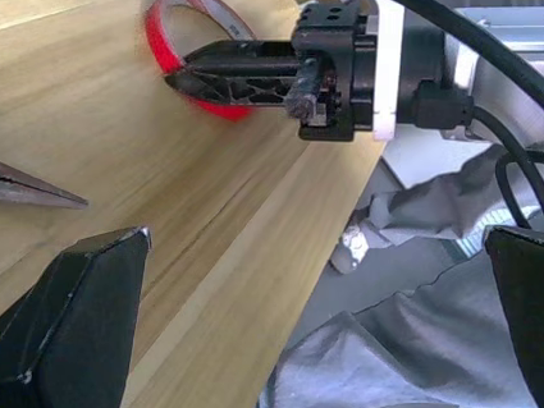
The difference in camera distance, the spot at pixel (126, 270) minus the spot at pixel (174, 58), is -17.6 cm.
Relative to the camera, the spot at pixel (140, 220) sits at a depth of 22.1 cm.
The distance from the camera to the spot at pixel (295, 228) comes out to 29.8 cm.
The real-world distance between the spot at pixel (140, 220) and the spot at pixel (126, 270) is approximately 13.3 cm.
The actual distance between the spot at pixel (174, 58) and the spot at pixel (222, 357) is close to 15.4 cm.
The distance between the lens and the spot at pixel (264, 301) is 25.5 cm.
